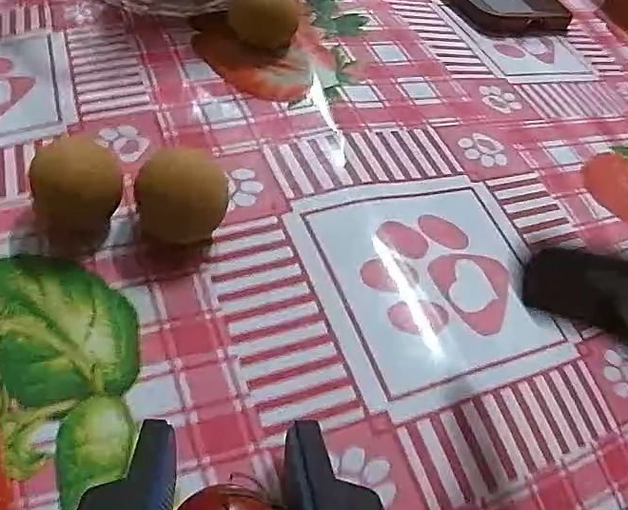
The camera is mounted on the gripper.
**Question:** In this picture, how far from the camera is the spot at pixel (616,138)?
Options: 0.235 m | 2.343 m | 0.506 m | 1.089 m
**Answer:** 0.235 m

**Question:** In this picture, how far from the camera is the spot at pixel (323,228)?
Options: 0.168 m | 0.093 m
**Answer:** 0.168 m

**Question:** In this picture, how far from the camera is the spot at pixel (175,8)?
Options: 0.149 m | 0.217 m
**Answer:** 0.217 m

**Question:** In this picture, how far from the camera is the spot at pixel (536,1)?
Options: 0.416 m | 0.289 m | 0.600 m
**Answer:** 0.289 m

